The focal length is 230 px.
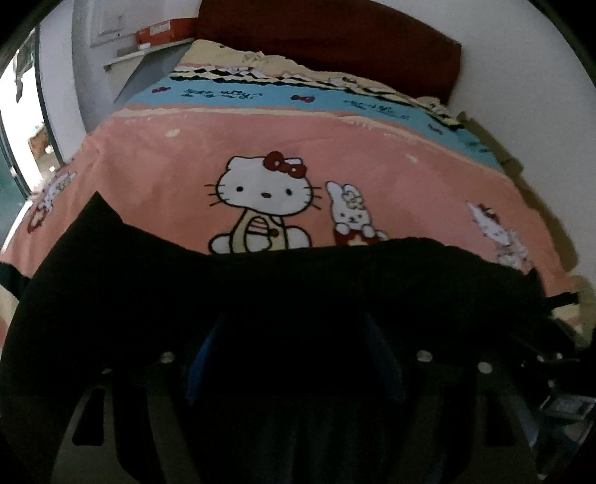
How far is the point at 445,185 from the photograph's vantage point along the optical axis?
0.44 metres

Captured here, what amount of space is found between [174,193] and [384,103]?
2.707ft

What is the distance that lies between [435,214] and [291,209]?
10.66 inches

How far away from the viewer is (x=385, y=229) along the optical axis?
1.026ft

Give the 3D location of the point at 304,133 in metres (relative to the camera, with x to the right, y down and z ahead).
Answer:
(0.018, -0.245, 0.432)

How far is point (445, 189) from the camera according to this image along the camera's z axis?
42.6 cm

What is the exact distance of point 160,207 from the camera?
245 mm

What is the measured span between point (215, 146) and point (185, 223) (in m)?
0.19

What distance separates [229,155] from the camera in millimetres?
339

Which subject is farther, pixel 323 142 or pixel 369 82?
pixel 369 82

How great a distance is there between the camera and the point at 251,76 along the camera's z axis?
66.0cm

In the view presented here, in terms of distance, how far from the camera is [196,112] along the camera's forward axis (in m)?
0.44

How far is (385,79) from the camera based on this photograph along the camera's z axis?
0.87m

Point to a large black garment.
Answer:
(298,290)

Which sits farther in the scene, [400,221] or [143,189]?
[400,221]

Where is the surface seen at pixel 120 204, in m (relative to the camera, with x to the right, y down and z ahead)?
(-0.232, -0.060, 0.233)

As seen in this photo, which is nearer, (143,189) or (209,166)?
(143,189)

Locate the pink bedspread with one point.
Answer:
[179,163]

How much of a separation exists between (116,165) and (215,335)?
374 millimetres
